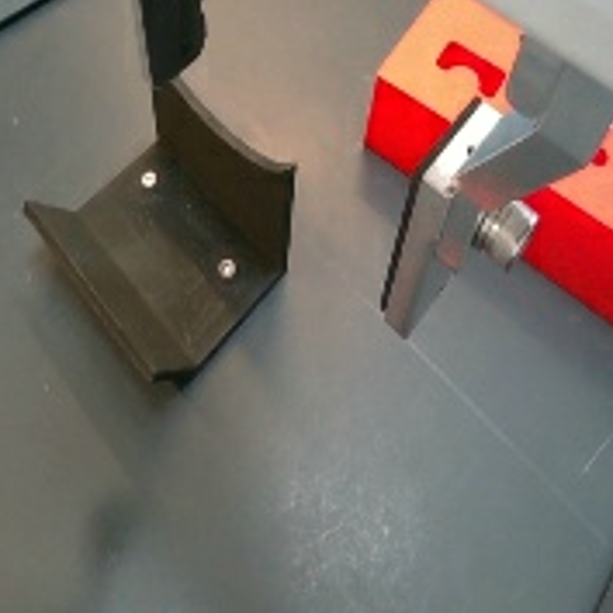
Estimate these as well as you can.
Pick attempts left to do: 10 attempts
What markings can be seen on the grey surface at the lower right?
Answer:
There are thin, pale straight lines running diagonally across it.
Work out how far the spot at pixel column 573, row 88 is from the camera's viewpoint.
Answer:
8.7 cm.
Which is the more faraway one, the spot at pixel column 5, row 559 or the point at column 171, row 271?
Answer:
The point at column 171, row 271.
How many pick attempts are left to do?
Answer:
There are 10 attempts left to do.
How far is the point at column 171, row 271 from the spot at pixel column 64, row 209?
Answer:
7.7 cm.
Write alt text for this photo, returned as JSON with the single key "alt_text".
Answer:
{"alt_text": "A black bracket-like holder with two screws sits on a grey surface, near a metal gripper part and a red and orange object."}
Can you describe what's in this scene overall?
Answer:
A black holder with raised sides and two screws in its base sits on a grey surface. At the right, a metal gripper finger with a dark pad reaches into view, and behind it is an object with an orange top and red sides. Part of another dark piece shows at the top.
